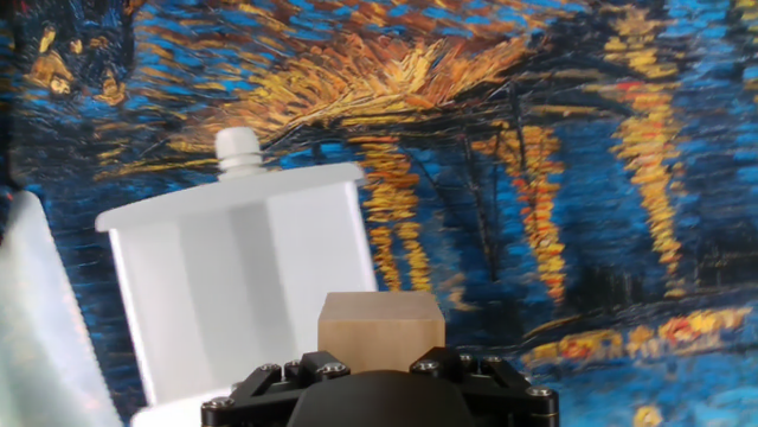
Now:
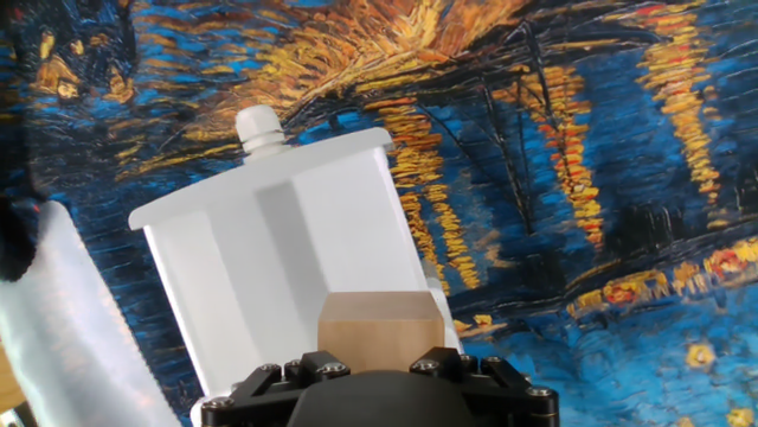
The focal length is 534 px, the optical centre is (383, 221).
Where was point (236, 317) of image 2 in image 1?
[192, 330]
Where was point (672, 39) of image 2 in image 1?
[647, 115]
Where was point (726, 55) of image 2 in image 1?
[696, 136]
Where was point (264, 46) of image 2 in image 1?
[259, 70]
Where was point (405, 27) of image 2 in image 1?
[396, 71]
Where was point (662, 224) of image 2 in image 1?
[621, 288]
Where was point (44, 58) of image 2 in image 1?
[42, 52]
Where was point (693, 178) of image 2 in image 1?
[655, 248]
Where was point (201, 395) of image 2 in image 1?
[145, 404]
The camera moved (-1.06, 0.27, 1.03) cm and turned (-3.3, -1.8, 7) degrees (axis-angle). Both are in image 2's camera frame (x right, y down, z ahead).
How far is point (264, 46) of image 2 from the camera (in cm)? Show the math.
In image 1: (259, 70)
Lens distortion: small
With the camera's turn undone = (259, 70) rotated by (3.3, 1.8, -7) degrees = (255, 53)
Disparity in x = 255 - 264 = -9 px, too small to triangulate
Depth by eye ≈ 49.6 cm
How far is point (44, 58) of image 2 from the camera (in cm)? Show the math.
In image 1: (42, 52)
Lens distortion: small
With the camera's turn undone = (42, 52) rotated by (3.3, 1.8, -7) degrees = (40, 63)
Disparity in y = 63 - 58 = 5 px, too small to triangulate
Depth by eye ≈ 50.4 cm
